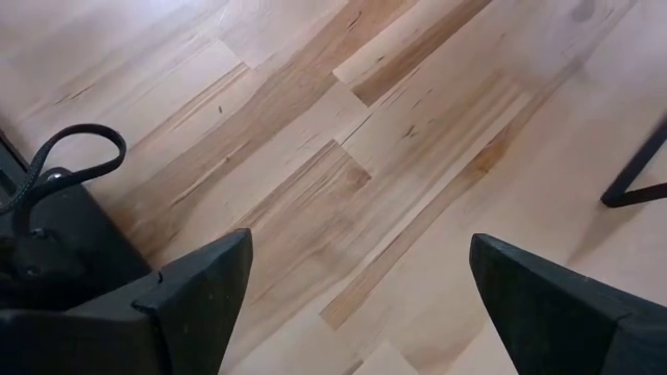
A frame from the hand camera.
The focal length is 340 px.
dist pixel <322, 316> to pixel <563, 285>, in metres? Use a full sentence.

The real-world distance between pixel <322, 316> and pixel <563, 285> is approximately 0.189 m.

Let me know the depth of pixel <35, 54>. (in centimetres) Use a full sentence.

The range from the camera to pixel <35, 54> is 27.1 cm.

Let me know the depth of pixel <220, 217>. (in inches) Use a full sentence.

Pixel <220, 217> appears at a camera distance of 9.8 in.

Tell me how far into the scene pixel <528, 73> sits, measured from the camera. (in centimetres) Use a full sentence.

Seen from the camera, pixel <528, 73> lies at a depth of 29.6 cm.

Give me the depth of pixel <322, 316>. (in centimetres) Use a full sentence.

From the lens, pixel <322, 316> is about 23.7 cm away.

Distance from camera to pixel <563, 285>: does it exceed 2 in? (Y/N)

Y

